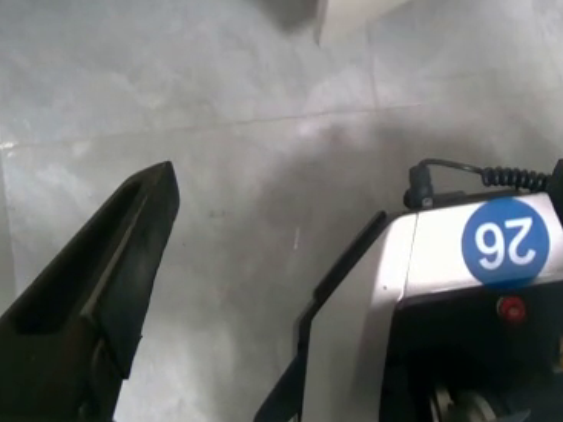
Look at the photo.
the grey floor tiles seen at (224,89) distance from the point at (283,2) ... 15.1 cm
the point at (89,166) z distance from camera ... 74.5 cm
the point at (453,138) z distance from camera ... 74.7 cm
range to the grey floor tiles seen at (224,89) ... 73.4 cm
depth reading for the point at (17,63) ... 73.6 cm
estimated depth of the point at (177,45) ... 72.9 cm
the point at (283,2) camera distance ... 71.8 cm
